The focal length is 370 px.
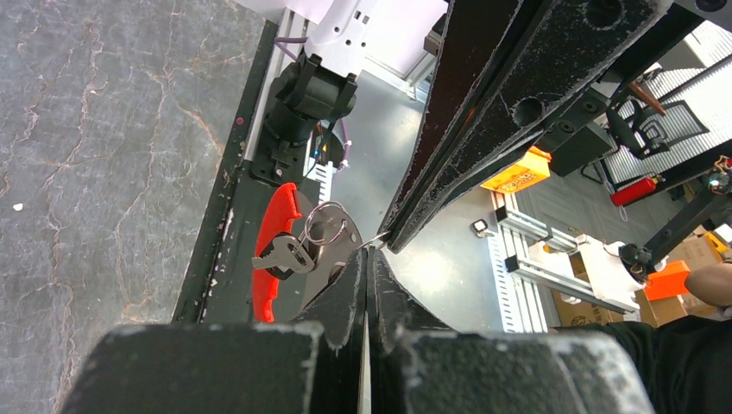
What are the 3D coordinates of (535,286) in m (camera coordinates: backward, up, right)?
(-0.724, -0.154, 0.319)

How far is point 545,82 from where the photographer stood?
0.341 ft

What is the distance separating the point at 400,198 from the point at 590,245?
0.846m

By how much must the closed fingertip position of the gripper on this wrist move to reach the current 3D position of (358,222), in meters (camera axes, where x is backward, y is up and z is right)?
(-0.401, -0.002, -0.018)

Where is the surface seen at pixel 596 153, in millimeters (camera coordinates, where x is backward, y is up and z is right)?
(-2927, 434, 1778)

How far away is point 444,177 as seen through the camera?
0.134m

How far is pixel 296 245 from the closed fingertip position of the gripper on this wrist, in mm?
52

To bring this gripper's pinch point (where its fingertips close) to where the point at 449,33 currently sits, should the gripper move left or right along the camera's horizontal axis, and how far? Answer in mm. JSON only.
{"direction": "right", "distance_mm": 25}

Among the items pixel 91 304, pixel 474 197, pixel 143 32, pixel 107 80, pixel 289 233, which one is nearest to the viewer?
pixel 289 233

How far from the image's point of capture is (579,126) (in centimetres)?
14.2

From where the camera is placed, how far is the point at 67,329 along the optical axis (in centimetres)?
31.1

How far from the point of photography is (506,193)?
0.805 m

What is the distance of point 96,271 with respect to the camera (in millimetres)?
341

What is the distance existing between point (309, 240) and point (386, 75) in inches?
26.89

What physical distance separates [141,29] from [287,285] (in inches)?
15.62

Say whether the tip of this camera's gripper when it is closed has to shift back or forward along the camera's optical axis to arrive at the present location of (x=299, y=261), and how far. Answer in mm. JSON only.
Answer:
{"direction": "forward", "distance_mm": 42}

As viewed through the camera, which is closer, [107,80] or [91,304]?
[91,304]

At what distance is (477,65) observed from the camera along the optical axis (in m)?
0.112

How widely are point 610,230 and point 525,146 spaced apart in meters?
3.592

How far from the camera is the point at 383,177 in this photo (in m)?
0.629

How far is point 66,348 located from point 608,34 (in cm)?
41.0

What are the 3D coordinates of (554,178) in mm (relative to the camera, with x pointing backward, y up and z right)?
(-3005, 235, 1478)

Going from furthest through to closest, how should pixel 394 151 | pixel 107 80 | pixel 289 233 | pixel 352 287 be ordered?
1. pixel 394 151
2. pixel 107 80
3. pixel 289 233
4. pixel 352 287

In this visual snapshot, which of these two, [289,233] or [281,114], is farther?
[281,114]

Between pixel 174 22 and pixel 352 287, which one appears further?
pixel 174 22

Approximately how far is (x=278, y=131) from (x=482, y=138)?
1.409ft

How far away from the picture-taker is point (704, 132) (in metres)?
3.182
